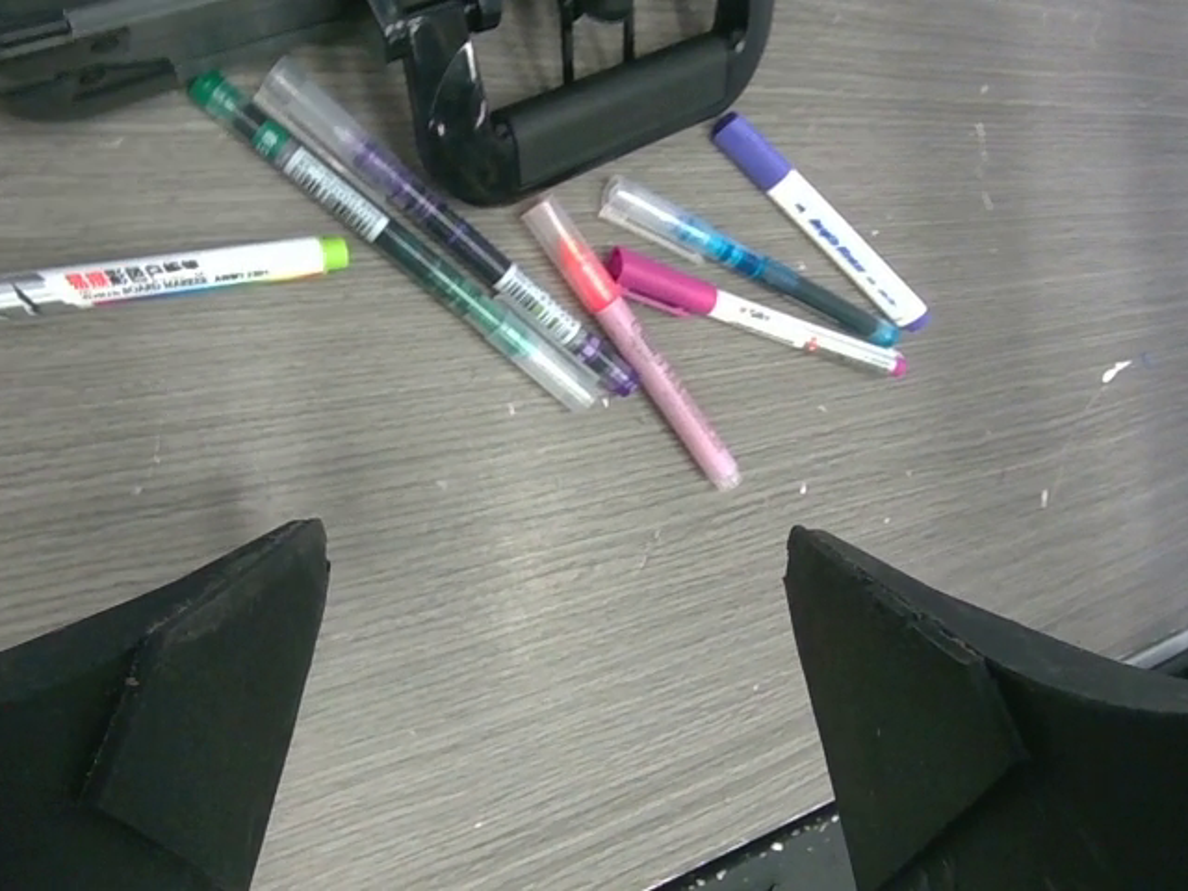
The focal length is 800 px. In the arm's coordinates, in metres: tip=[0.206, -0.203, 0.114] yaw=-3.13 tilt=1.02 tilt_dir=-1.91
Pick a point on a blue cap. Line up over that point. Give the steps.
Blue cap: at (745, 147)
Going straight down, the gripper lands at: (392, 527)
Error right in the image: about 0.123 m
Error up in the image: about 0.134 m
Image right, in the arm's axes = (cos(yaw), sin(yaw)) = (cos(-3.13), sin(-3.13)) = (-1.000, -0.012)
Image up, in the arm's axes = (-sin(yaw), cos(yaw)) = (0.012, -1.000)
Move = error right * image right + error up * image up = 0.123 * (-1.000, -0.012) + 0.134 * (0.012, -1.000) = (-0.121, -0.135) m
Goal = tip + move = (0.206, -0.203) + (-0.121, -0.135) = (0.085, -0.338) m
Distance to move = sqrt((-0.121)^2 + (-0.135)^2) = 0.181 m
Lined up before the move (within 0.02 m)? 0.181 >= 0.02, so no
